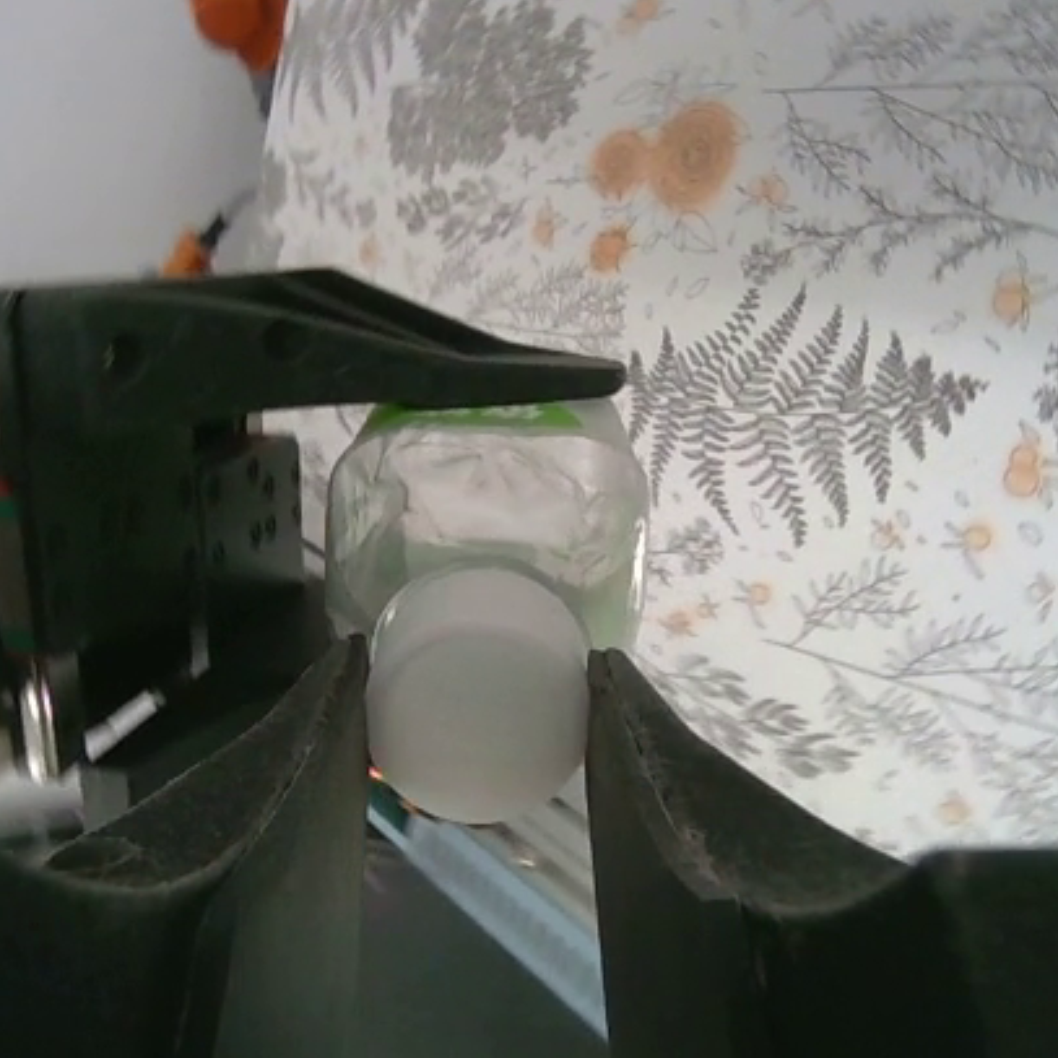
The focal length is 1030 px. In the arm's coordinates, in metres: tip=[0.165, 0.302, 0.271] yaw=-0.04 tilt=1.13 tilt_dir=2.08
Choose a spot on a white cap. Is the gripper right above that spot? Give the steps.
White cap: at (477, 700)
Going straight down, the gripper lands at: (484, 665)
Offset right in the image ≈ 0.008 m
Offset up in the image ≈ -0.003 m
Image right, in the arm's axes = (cos(yaw), sin(yaw)) = (cos(-0.04), sin(-0.04)) = (0.999, -0.040)
Image up, in the arm's axes = (-sin(yaw), cos(yaw)) = (0.040, 0.999)
Move = offset right × image right + offset up × image up = 0.008 × (0.999, -0.040) + (-0.003) × (0.040, 0.999) = (0.008, -0.003) m
Target = tip + move = (0.165, 0.302) + (0.008, -0.003) = (0.173, 0.299) m
Distance to move = √(0.008² + (-0.003)²) = 0.009 m
Lined up (within 0.02 m)? 0.009 < 0.02, so yes
